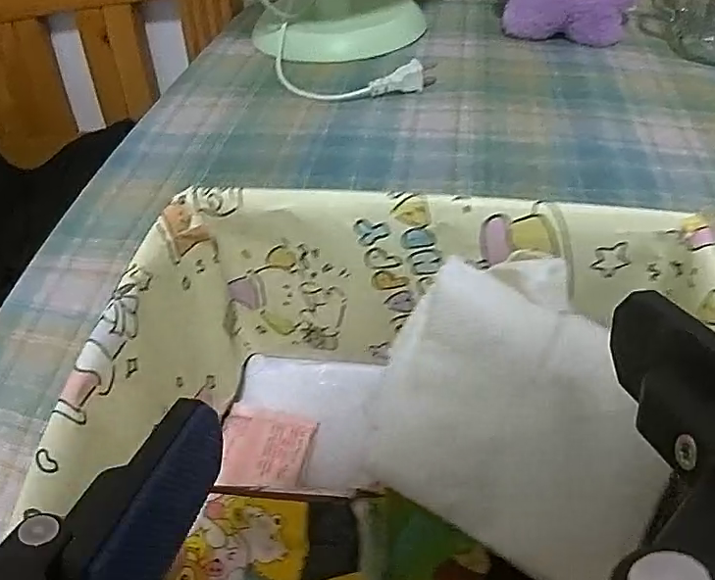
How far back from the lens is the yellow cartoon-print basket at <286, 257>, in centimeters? 22.3 cm
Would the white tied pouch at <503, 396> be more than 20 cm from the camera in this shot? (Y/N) N
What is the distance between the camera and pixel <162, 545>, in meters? 0.090 m
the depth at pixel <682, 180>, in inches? 14.0 in
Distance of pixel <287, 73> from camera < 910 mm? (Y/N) Y
